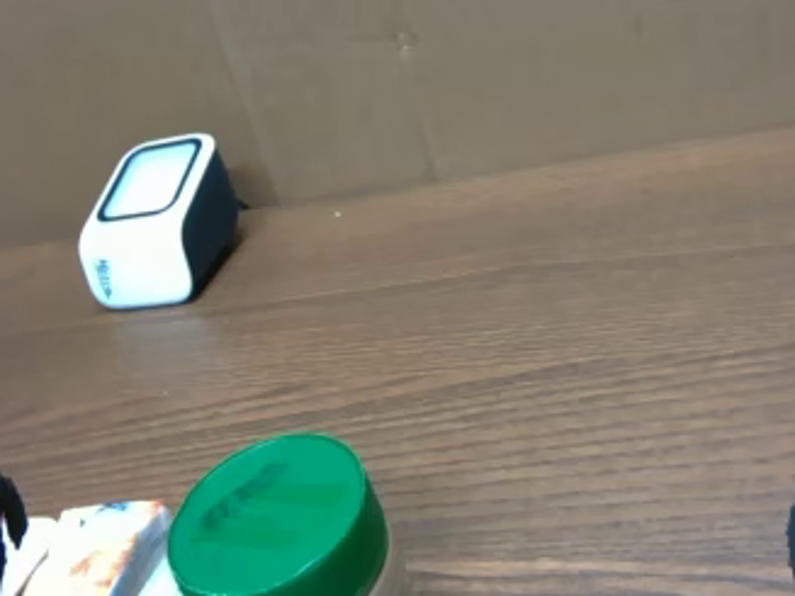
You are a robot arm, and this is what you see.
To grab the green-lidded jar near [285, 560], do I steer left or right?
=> left
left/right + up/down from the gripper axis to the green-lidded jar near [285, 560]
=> 0.038 m left, 0.115 m down
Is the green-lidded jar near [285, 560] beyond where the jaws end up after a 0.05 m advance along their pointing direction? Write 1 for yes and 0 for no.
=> 1
